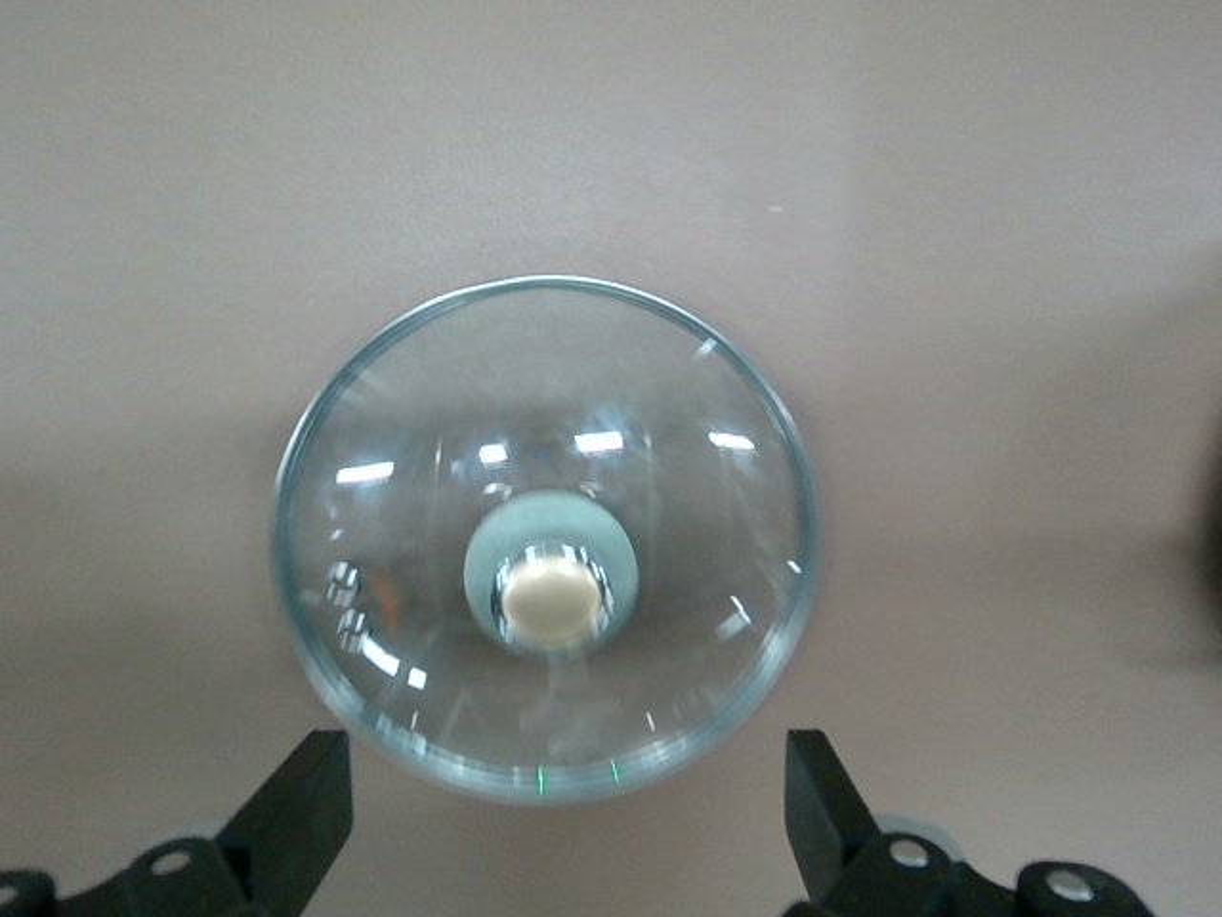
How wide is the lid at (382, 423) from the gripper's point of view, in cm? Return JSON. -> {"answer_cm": 24.6}
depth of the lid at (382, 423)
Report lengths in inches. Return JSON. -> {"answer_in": 12.6}
